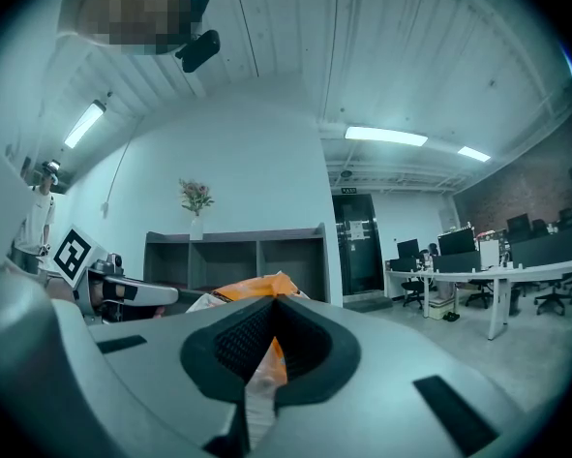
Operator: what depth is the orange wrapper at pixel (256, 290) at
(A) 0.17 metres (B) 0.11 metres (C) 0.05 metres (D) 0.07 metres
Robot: B
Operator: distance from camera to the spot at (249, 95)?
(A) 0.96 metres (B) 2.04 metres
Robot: A
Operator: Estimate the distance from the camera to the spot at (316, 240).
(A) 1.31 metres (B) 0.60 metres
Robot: B
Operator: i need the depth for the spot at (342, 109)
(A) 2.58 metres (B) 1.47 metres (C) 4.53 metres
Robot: B
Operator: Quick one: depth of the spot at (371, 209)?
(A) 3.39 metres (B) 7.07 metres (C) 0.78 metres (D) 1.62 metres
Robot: A
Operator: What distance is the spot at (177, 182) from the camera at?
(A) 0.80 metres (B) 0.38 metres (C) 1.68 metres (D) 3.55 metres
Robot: A
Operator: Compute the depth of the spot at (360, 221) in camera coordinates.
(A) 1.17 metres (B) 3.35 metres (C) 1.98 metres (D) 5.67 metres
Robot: B
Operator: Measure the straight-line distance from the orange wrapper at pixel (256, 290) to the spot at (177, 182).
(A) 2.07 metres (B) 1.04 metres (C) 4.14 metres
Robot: B
